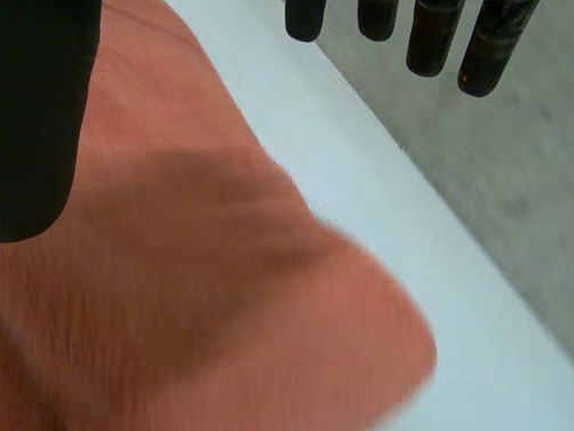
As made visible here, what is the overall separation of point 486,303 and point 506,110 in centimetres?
24.9

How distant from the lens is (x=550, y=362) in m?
0.55

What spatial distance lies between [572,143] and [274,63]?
1.243 feet

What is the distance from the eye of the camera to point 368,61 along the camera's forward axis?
67.1 centimetres

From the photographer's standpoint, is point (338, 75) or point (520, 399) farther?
point (338, 75)

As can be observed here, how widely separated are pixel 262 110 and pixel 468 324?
31.8 cm

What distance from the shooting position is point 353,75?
0.69m

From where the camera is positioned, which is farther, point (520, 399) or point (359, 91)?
point (359, 91)

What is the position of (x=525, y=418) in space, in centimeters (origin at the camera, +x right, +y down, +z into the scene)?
(24.4, 20.8, 46.6)

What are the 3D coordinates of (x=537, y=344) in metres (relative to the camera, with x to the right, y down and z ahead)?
(0.306, 0.157, 0.552)

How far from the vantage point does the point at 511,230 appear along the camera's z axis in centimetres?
59.3

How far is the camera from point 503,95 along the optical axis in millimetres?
578

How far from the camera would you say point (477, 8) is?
0.58m

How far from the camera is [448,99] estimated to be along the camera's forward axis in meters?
0.62

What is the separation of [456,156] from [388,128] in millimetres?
105

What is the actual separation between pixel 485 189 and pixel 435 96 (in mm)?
145

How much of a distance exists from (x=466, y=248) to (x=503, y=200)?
0.08 meters

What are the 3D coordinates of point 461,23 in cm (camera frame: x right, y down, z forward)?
(23.4, -25.8, 59.3)

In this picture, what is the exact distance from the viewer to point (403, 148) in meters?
0.66

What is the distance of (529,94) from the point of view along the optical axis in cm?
56.1
